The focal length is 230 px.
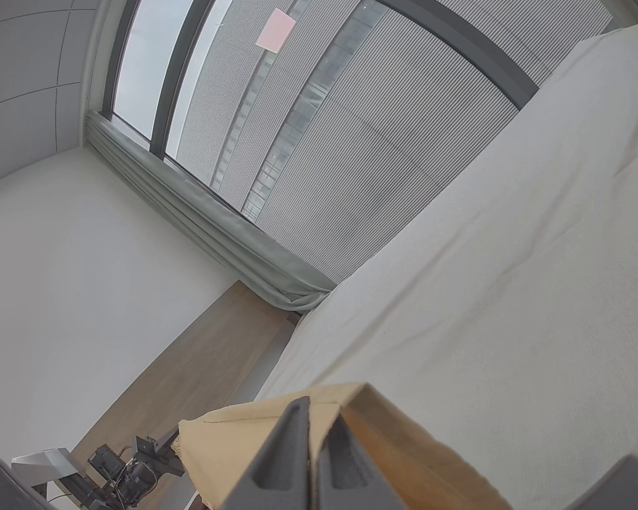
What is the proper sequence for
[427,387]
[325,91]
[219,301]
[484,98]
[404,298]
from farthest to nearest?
[219,301] > [325,91] > [484,98] > [404,298] > [427,387]

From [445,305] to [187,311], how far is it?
1.24 metres

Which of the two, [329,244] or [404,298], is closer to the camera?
[404,298]

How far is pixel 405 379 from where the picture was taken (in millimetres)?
300

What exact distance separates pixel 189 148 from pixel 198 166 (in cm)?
14.1

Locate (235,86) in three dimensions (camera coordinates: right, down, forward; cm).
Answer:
(-43.2, -91.2, 104.5)

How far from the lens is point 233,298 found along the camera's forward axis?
4.189ft

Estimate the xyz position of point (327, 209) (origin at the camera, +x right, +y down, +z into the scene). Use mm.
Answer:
(43, -240, 1202)

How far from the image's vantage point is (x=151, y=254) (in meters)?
1.24

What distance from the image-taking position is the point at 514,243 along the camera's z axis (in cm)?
29.1

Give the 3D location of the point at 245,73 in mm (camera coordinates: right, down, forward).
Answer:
(-366, -952, 999)

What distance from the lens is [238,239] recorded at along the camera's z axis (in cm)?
127.5

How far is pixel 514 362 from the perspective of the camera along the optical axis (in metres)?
0.17

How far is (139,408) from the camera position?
66.4 centimetres

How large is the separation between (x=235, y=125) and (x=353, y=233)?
0.88 meters

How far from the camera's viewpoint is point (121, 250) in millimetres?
1134

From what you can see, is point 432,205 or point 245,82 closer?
point 432,205

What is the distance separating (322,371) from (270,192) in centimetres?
101.1

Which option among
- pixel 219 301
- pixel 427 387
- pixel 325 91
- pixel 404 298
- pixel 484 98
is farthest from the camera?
pixel 219 301

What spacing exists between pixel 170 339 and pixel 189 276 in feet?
1.40

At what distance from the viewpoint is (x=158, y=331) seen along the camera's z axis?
0.97m

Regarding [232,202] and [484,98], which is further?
[232,202]

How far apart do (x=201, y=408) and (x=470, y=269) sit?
3.613 feet
